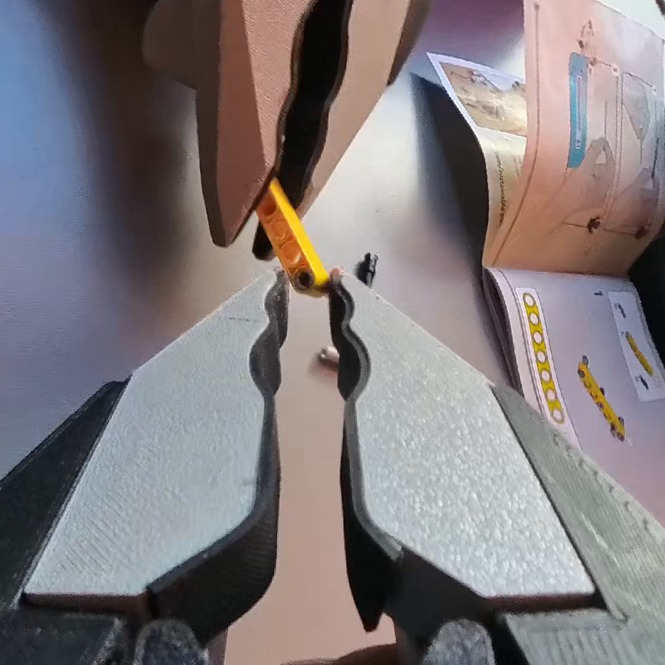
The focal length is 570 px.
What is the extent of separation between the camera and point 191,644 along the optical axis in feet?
0.19

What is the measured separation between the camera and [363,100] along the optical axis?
0.551 ft

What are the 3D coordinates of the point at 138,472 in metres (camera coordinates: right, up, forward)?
(-0.027, -0.019, 0.078)

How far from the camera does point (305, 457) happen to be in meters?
0.17

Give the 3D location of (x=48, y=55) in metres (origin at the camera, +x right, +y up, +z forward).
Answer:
(-0.093, 0.091, 0.183)

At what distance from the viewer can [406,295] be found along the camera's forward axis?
222 millimetres

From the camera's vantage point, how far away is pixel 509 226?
239 millimetres

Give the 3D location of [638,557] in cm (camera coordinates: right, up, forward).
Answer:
(3.7, -2.7, 7.0)

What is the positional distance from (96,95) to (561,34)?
18.6cm

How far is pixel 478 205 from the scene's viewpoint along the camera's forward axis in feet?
0.88

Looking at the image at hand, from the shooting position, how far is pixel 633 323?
28.2 centimetres

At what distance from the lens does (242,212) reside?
15.1 cm

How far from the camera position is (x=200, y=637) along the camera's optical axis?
71 millimetres
